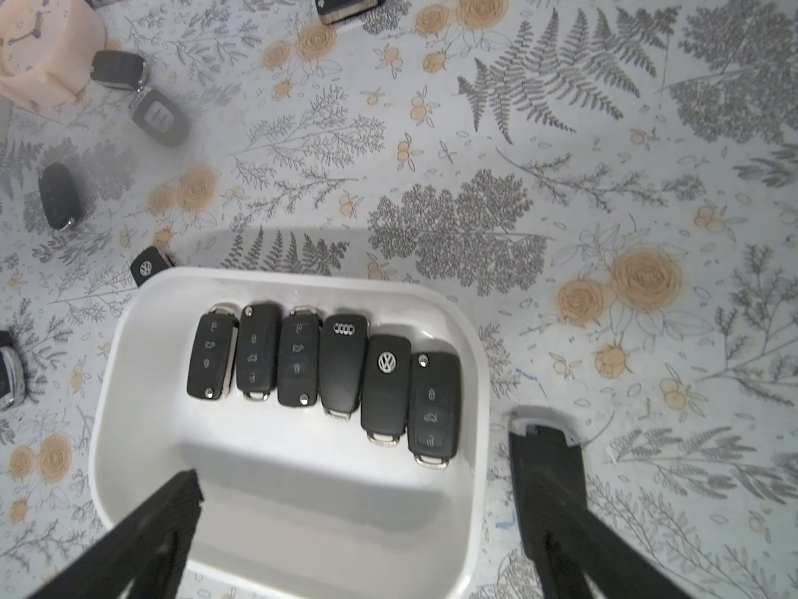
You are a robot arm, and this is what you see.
Query: Loading items starting from the right side of the image, is the silver-trimmed car key seen at x=217, y=333 loaded before or after the slim dark key seen at x=436, y=367?
[a] after [b] before
Result: [a]
Query: If someone meant to list the slim dark key seen at x=436, y=367 and the silver-trimmed car key seen at x=217, y=333 from right to left but mistakenly went left to right, which would they name first, the silver-trimmed car key seen at x=217, y=333 or the slim dark key seen at x=436, y=367?
[a] the silver-trimmed car key [b] the slim dark key
Result: [a]
